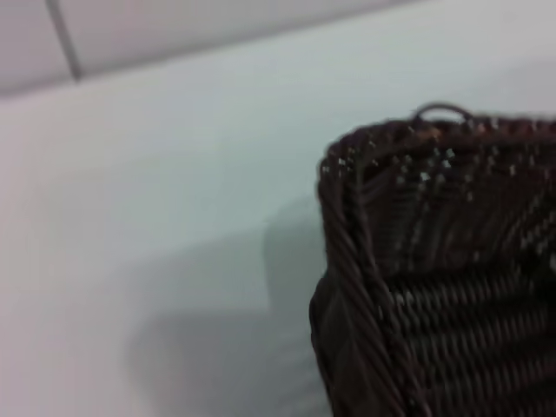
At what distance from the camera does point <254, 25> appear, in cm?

I'd say 52.6cm.

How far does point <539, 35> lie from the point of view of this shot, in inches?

Depth: 21.3in.

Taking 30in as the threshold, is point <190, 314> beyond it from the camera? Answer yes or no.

No.

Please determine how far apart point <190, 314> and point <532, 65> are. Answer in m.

About 0.402m, straight-line.

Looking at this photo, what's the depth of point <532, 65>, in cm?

Depth: 51.7cm.

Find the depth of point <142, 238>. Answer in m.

Approximately 0.411m.

